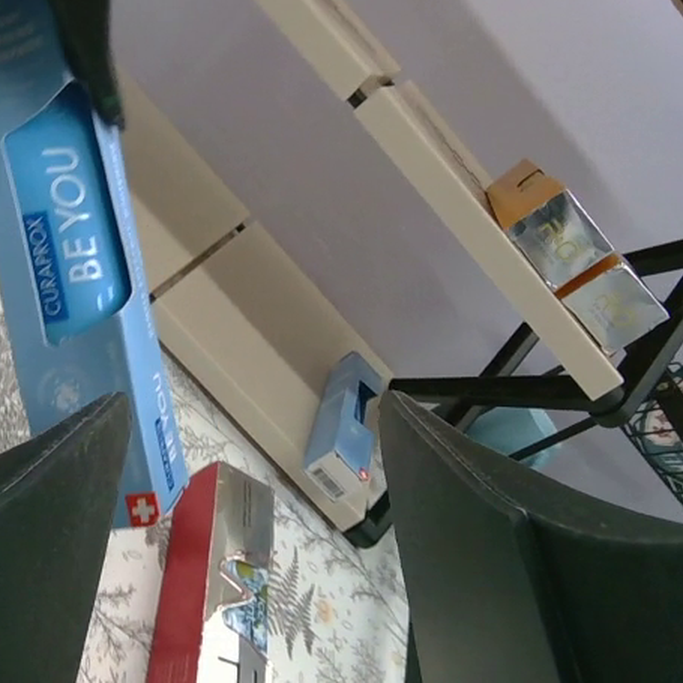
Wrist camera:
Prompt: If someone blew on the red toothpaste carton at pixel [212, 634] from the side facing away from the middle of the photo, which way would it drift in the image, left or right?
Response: Right

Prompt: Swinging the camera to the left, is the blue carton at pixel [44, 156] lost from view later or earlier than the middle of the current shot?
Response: Later

